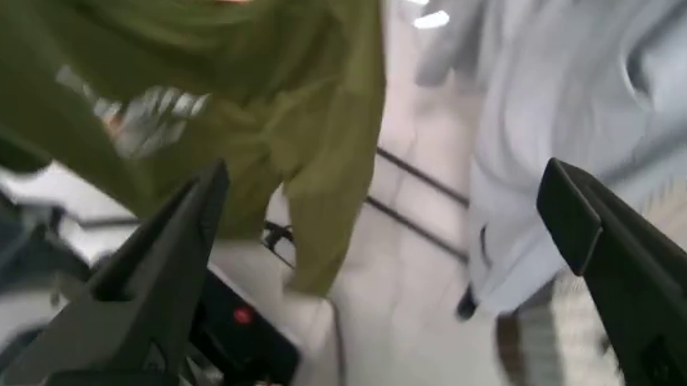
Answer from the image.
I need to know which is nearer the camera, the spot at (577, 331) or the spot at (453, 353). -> The spot at (577, 331).
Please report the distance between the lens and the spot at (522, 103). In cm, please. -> Around 57.5 cm.
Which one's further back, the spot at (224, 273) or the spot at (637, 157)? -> The spot at (224, 273) is the more distant one.
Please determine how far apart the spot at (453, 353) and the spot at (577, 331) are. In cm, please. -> They're about 40.2 cm apart.
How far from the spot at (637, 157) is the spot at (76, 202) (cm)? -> Straight line: 115.9 cm.
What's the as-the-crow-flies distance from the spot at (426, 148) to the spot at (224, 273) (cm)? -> Looks like 69.2 cm.
